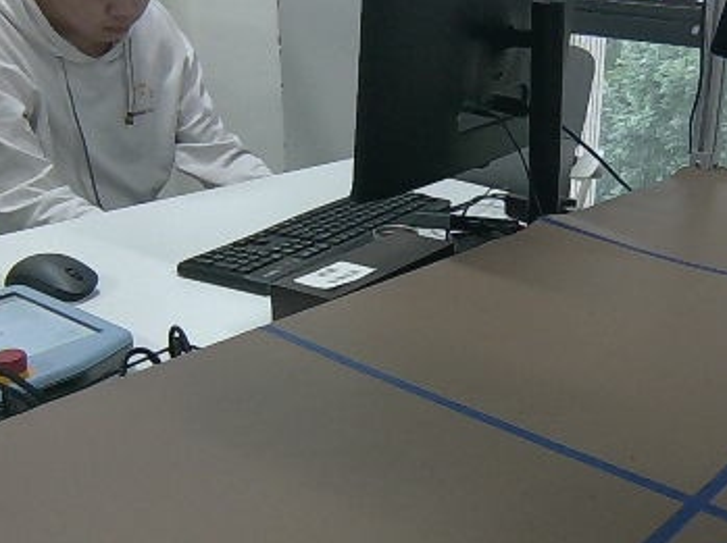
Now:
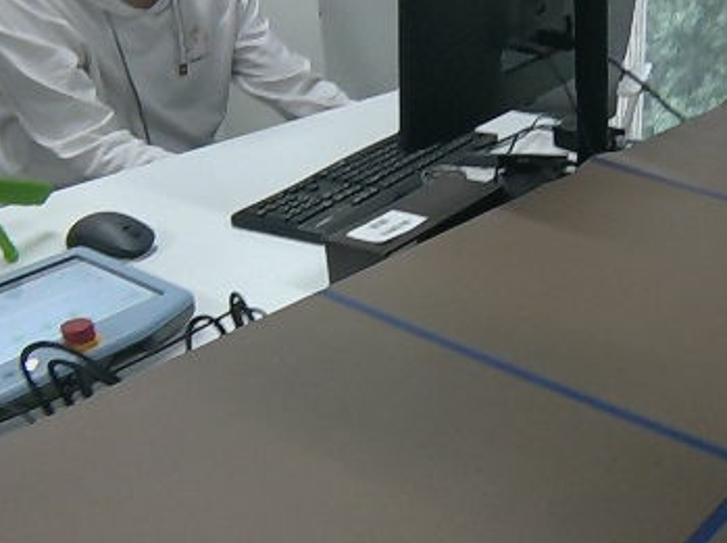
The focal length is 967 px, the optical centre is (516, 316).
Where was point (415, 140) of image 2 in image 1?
[367, 193]
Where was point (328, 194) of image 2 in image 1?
[277, 248]
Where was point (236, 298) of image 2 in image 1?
[176, 332]
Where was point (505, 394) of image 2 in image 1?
[442, 426]
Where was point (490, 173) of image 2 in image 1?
[441, 233]
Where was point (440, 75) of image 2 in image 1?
[395, 130]
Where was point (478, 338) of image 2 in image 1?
[418, 374]
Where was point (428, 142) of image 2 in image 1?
[380, 200]
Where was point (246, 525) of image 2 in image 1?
[167, 541]
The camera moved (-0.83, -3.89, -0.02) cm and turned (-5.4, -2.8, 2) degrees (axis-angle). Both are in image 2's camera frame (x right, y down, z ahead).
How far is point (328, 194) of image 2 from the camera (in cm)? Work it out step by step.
In image 1: (277, 248)
Lens distortion: small
Corrected for the turn = (277, 248) rotated by (5.4, 2.8, -2) degrees = (321, 164)
Disparity in y = 164 - 194 = -30 px
Pixels from centre = 164 - 316 = -152 px
Depth = (focal length * move down - pixels from centre * move ahead) / disparity = (967 * (-3.89) - (-152) * (-0.02)) / (-30) = (-3761.63 - 3.04) / (-30) = -3764.67 / (-30) = 125.5 cm
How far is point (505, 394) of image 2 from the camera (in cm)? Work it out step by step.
In image 1: (442, 426)
Lens distortion: small
Corrected for the turn = (442, 426) rotated by (5.4, 2.8, -2) degrees = (492, 336)
Disparity in y = 336 - 394 = -58 px
Pixels from centre = 336 - 316 = 20 px
Depth = (focal length * move down - pixels from centre * move ahead) / disparity = (967 * (-3.89) - 20 * (-0.02)) / (-58) = (-3761.63 - (-0.4)) / (-58) = -3761.23 / (-58) = 64.8 cm
